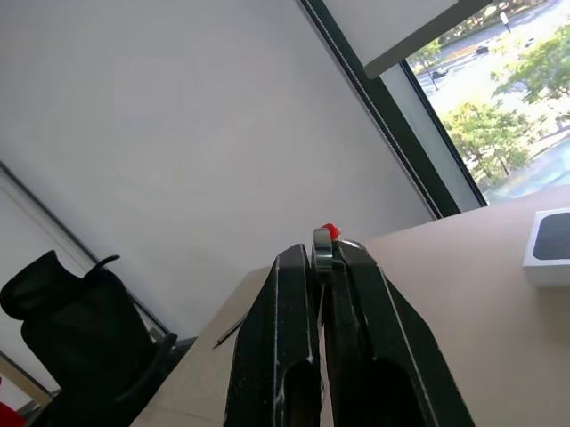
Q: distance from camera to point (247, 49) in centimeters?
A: Approximately 80.3 cm.
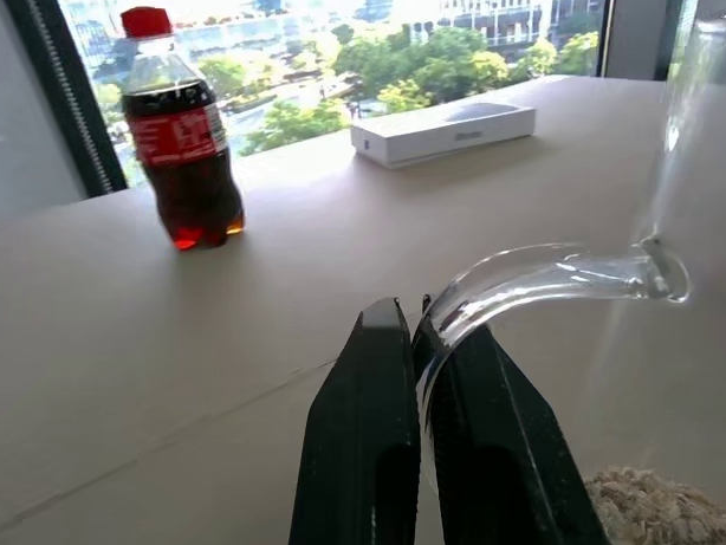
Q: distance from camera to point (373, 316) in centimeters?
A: Approximately 8.4 cm.
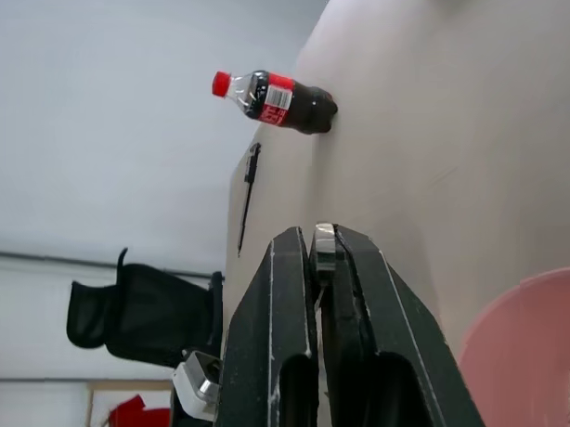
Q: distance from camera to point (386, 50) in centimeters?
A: Approximately 37.8 cm.
